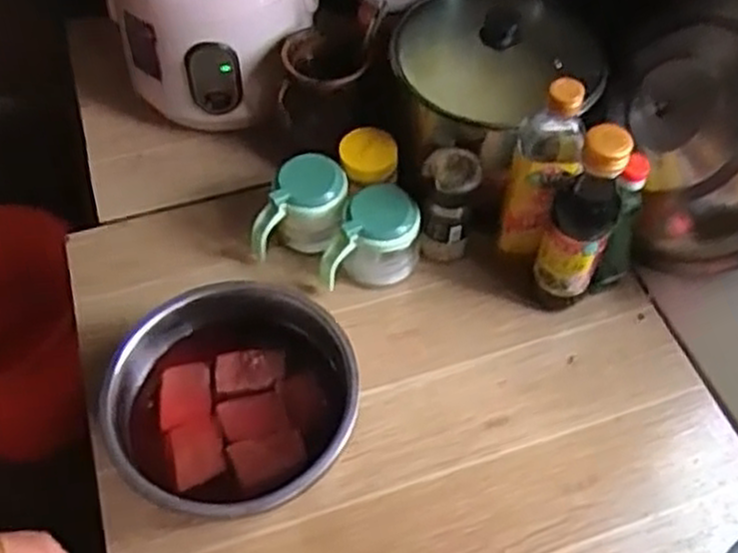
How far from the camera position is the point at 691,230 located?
30.87 inches

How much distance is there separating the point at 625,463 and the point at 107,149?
705 millimetres

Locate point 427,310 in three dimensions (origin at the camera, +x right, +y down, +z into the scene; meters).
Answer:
(0.062, 0.036, 0.849)

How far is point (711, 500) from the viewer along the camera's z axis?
0.735m

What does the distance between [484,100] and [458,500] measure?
0.462 metres

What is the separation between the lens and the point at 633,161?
710mm

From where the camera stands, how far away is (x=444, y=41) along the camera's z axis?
901 millimetres

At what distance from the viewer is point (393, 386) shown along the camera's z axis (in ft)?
2.632

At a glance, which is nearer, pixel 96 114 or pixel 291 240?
pixel 291 240

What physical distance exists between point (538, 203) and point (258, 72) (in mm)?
338

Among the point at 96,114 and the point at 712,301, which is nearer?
the point at 712,301

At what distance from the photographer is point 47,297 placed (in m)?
1.349

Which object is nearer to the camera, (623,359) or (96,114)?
(623,359)

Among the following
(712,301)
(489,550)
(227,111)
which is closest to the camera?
(489,550)

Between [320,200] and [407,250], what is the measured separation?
104 millimetres

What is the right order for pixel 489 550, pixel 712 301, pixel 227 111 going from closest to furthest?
pixel 489 550 < pixel 712 301 < pixel 227 111

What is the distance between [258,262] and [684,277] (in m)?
0.447

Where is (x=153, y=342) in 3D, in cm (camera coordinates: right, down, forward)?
(-19.8, 6.1, 73.9)

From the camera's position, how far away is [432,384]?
2.642 ft

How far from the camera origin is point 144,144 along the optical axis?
98.2 centimetres

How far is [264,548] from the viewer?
71.1 centimetres

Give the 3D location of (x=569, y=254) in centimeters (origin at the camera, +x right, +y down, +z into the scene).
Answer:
(19.2, -2.2, 76.5)

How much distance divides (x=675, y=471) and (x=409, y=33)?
0.535m
